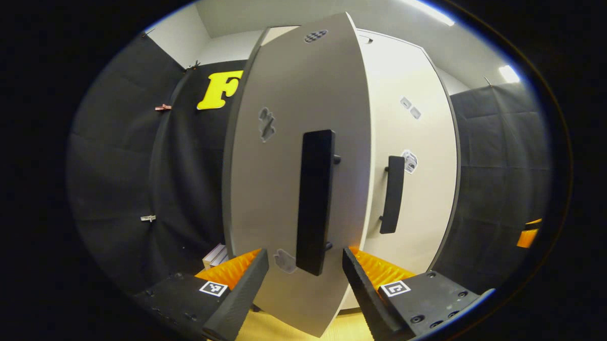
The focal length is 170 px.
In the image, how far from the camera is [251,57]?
0.966ft

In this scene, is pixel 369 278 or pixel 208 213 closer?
pixel 369 278

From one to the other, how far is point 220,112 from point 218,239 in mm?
781

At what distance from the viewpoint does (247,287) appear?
77 mm

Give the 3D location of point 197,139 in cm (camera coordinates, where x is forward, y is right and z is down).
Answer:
(71.9, -56.9, -19.2)

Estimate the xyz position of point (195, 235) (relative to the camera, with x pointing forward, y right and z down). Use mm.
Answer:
(682, -596, 403)

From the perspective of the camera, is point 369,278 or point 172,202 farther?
point 172,202

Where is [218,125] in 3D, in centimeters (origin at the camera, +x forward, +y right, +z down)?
(74.9, -45.3, -27.5)

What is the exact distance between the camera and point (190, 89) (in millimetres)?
713

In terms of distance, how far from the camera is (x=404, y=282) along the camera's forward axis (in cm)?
5.8

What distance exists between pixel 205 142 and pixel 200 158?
10.3 cm

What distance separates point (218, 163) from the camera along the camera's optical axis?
29.16 inches

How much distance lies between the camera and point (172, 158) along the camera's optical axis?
67.5 centimetres

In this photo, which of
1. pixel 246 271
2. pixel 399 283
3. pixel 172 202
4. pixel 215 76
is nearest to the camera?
pixel 399 283

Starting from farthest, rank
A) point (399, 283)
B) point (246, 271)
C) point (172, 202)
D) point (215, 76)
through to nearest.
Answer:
point (215, 76) > point (172, 202) > point (246, 271) > point (399, 283)

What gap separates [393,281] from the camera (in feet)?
0.225

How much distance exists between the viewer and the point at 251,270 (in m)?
0.095

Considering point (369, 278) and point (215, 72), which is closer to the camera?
point (369, 278)

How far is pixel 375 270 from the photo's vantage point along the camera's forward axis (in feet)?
0.287

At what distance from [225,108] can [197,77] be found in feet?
1.407

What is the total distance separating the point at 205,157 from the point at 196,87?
54.2 centimetres

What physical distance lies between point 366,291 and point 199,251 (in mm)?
988

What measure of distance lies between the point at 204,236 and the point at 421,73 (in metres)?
1.205
